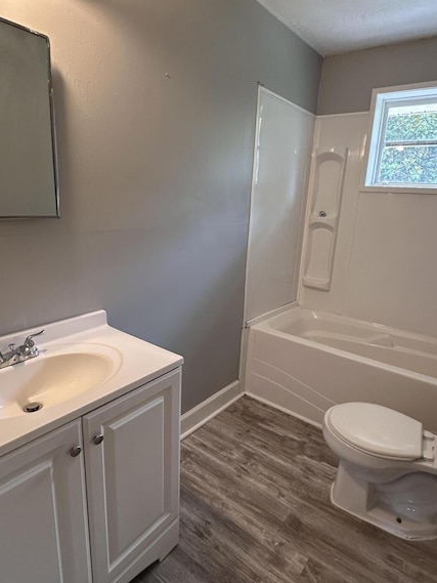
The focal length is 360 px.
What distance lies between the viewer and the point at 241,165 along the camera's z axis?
85.6 inches

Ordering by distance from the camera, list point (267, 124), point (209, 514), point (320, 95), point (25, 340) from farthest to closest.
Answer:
point (320, 95) → point (267, 124) → point (209, 514) → point (25, 340)

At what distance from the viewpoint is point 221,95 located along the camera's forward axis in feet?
6.35

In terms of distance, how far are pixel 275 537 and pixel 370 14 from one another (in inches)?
112

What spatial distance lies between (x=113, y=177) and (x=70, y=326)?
0.64 metres

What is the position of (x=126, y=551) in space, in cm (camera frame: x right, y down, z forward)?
(-32, 90, 130)

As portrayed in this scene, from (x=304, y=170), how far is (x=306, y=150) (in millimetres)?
159

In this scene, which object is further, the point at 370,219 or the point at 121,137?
the point at 370,219

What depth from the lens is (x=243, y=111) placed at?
2.09 metres

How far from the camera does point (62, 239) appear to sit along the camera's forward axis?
4.66 feet

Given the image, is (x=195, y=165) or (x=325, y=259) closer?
(x=195, y=165)

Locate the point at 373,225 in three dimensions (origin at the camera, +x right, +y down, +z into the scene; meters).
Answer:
(1.20, -0.51, 2.69)

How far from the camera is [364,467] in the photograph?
158 centimetres

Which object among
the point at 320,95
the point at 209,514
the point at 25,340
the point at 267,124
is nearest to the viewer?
the point at 25,340

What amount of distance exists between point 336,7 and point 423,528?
9.08 feet

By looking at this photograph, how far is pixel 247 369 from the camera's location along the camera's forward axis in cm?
265

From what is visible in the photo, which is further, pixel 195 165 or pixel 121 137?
pixel 195 165

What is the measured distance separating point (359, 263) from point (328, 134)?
3.49ft

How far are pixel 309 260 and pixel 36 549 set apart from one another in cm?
260

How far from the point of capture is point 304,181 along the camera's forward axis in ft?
9.41

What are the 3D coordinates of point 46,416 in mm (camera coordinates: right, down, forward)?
(-449, 326, 978)

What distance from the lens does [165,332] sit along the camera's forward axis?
1961 mm

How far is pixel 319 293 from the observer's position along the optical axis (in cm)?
305
